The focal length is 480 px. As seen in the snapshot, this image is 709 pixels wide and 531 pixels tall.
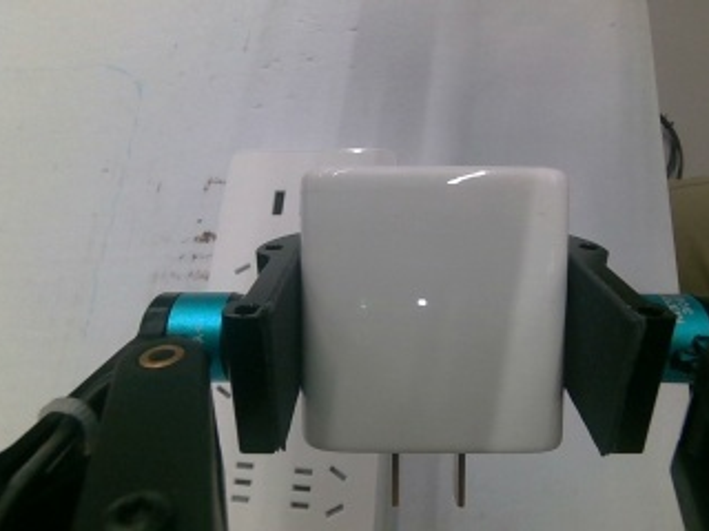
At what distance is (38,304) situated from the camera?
0.908 ft

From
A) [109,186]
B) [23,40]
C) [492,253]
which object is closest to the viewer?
[492,253]

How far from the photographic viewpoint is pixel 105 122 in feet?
1.007

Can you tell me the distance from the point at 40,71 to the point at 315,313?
351 mm

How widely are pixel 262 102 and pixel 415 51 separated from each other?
0.095 meters

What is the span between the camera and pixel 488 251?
7.3 cm

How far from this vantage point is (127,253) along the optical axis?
0.276 meters

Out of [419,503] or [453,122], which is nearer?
[419,503]

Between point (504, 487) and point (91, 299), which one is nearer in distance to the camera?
point (504, 487)

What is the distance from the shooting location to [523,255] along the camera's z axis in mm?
73

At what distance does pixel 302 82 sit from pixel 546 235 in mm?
246

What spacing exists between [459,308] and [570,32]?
260 millimetres

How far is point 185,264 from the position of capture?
267mm

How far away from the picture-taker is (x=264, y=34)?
1.001ft

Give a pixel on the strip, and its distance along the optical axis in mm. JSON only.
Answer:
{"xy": [280, 222], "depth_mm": 231}

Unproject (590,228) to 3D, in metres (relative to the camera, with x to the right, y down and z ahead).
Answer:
(0.117, -0.018, 0.231)

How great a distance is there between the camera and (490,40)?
0.897 ft

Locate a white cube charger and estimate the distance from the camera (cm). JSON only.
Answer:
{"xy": [428, 275], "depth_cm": 7.4}

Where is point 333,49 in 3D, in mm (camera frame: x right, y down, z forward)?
(-12, -131, 292)
